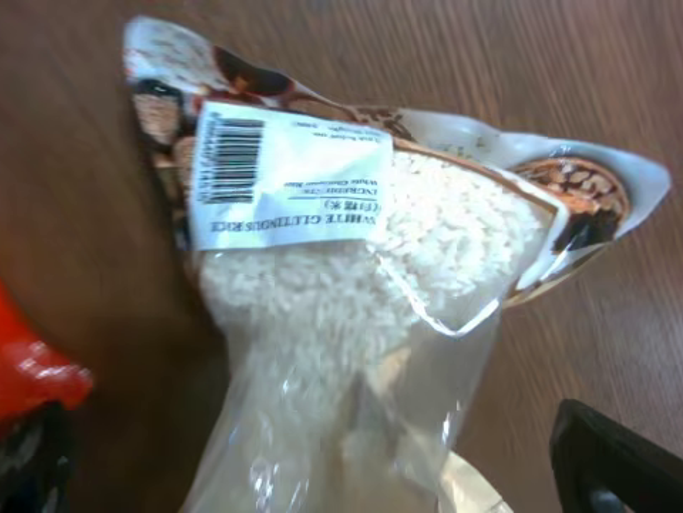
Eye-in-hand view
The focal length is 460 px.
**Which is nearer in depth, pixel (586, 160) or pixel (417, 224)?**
Pixel (417, 224).

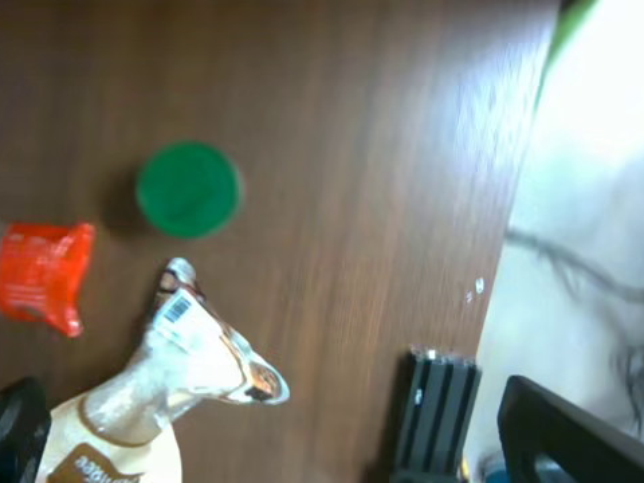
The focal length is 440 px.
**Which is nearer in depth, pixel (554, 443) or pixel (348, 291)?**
Pixel (554, 443).

